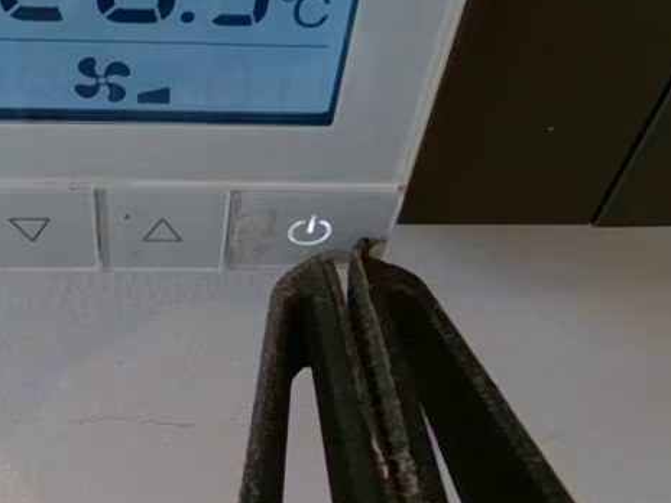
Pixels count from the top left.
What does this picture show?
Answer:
Dark gripper fingers are near the power button of a light-coloured control panel that has a blue display with a fan symbol and up and down arrow buttons.
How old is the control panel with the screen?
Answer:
Can't tell from the photo.
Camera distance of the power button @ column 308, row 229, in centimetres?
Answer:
11.3
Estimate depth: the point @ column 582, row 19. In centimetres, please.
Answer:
10.5
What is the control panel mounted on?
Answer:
A pale, plain wall.
